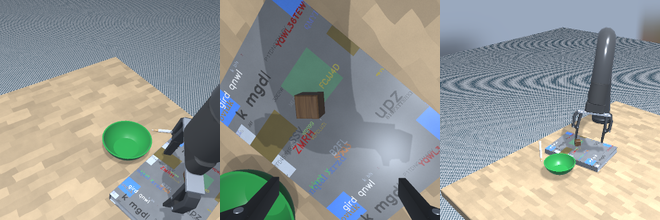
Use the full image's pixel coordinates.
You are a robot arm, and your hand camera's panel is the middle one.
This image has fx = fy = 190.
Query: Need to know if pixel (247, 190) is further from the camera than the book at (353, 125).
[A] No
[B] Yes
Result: [B] Yes
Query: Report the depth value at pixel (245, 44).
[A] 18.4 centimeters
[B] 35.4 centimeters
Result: [A] 18.4 centimeters
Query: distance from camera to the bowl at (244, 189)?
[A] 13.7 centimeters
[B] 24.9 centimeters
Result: [B] 24.9 centimeters
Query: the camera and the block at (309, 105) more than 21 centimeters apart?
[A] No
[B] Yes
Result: [A] No
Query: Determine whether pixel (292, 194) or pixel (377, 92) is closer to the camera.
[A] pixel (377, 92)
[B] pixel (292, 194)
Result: [A] pixel (377, 92)
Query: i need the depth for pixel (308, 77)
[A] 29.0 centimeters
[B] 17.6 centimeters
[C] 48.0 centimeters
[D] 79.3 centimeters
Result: [B] 17.6 centimeters
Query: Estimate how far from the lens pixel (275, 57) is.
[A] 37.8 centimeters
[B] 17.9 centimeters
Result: [B] 17.9 centimeters
